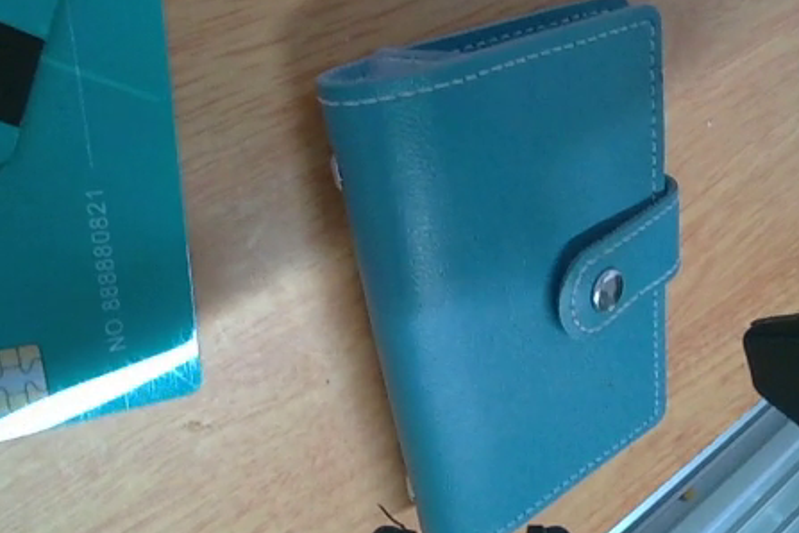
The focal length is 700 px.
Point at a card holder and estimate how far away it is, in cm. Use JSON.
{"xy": [508, 267], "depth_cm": 13.4}
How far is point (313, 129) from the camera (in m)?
0.123
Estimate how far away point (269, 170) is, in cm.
12.1
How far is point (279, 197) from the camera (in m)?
0.124
